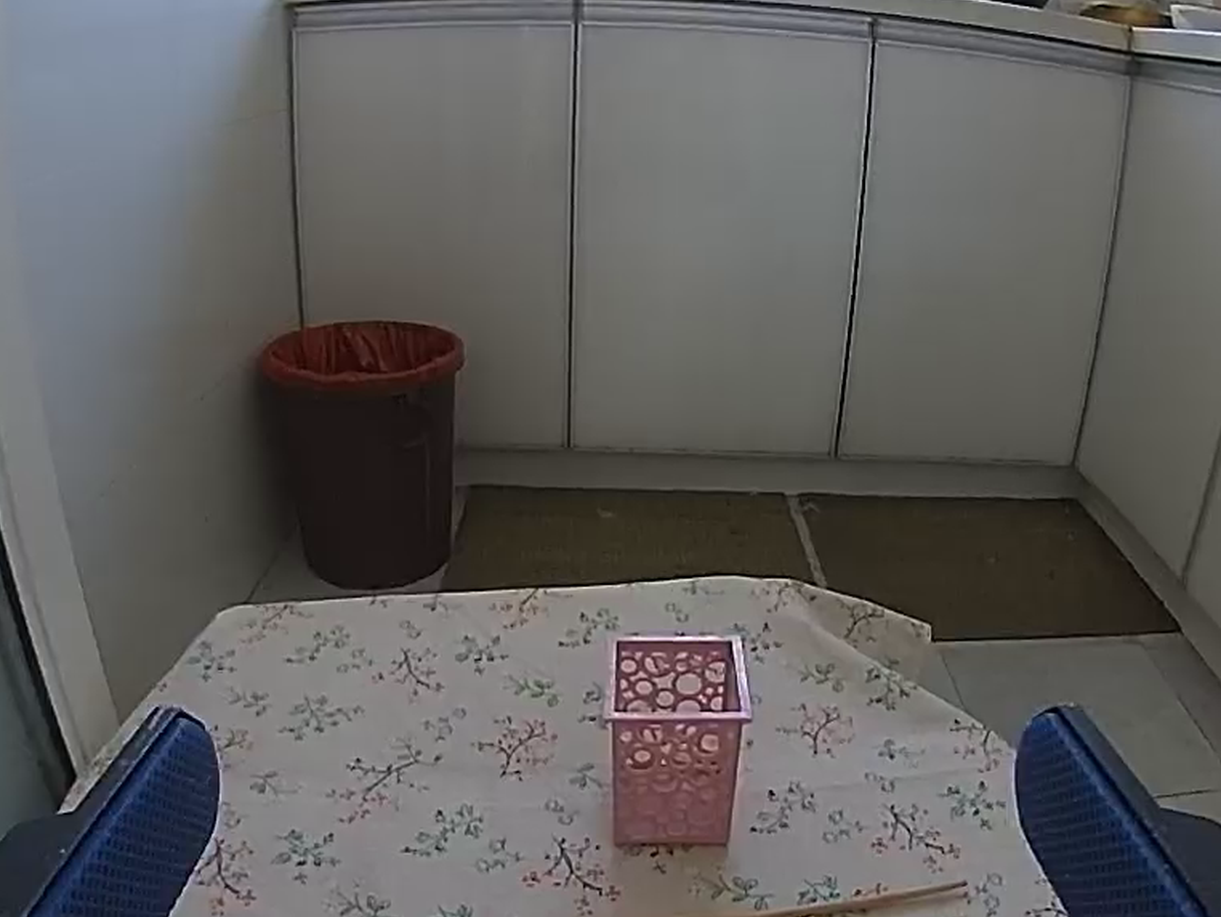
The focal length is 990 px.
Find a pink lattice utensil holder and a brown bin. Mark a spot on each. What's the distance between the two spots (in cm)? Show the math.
Pink lattice utensil holder: pixel (680, 775), depth ≈ 52.0 cm
Brown bin: pixel (359, 391), depth ≈ 114.3 cm
Offset in the image plane ≈ 42.3 cm
Depth offset = 114.3 − 52.0 = 62.3 cm
Distance = √(offset in the image plane² + depth offset²) = √(42.3² + 62.3²) = 75.3 cm
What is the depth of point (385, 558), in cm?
126.6
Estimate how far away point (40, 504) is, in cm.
54.6
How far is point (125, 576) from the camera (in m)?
0.89
